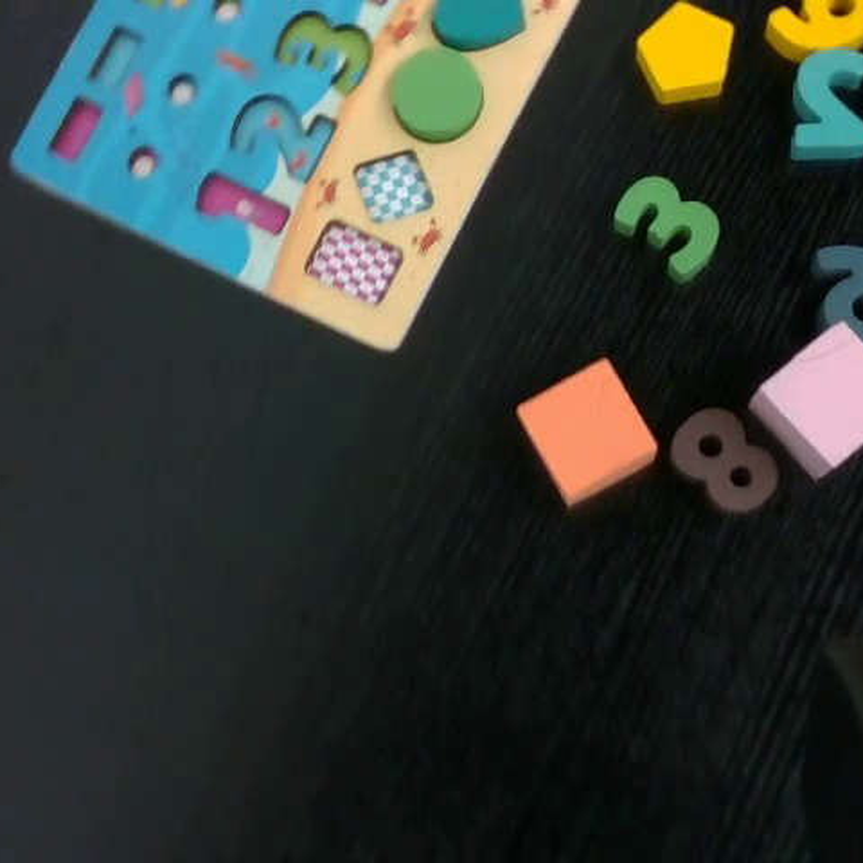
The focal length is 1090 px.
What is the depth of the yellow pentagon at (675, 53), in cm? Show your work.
True size ≈ 3.5 cm
Endpoints: (637, 53), (729, 53)
Apparent size = 729 - 637 = 92 px
Depth = focal length * true size / apparent size = 1090 * 3.5 / 92 = 41.5 cm
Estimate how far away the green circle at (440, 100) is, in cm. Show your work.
True size ≈ 4.0 cm
Endpoints: (411, 56), (463, 134)
Apparent size = sqrt((463 - 411)^2 + (134 - 56)^2) = 94 px
Depth = focal length * true size / apparent size = 1090 * 4.0 / 94 = 46.4 cm
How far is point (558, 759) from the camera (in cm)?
38.9
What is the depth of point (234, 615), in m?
0.420
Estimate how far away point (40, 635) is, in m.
0.430
